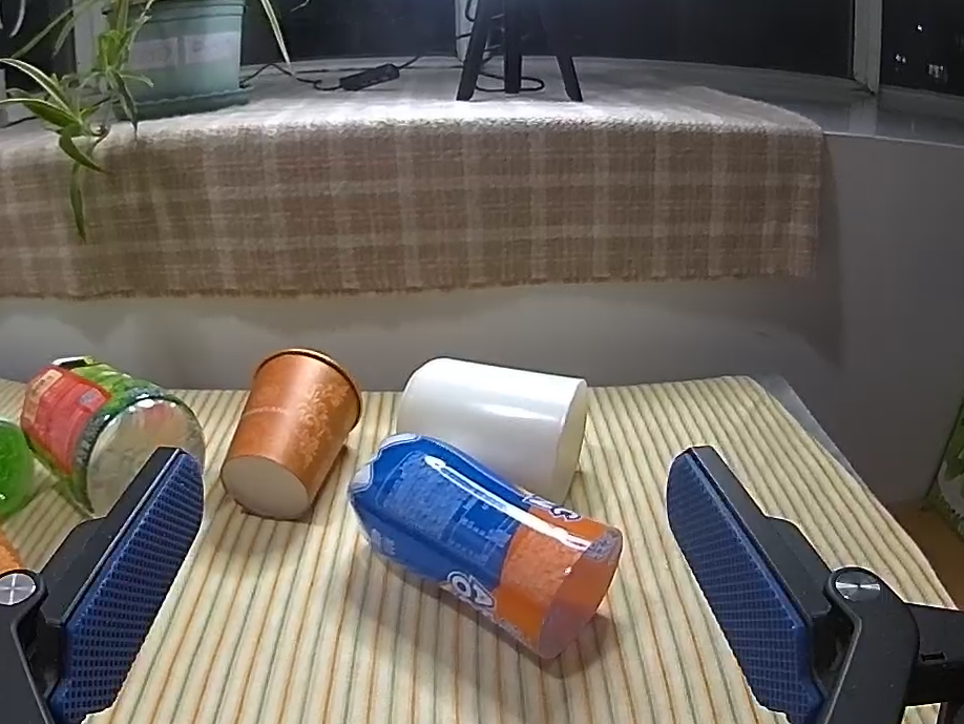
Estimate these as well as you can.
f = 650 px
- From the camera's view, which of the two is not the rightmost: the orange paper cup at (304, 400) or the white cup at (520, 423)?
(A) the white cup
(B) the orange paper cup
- (B)
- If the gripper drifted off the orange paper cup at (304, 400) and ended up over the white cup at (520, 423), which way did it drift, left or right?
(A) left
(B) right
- (B)
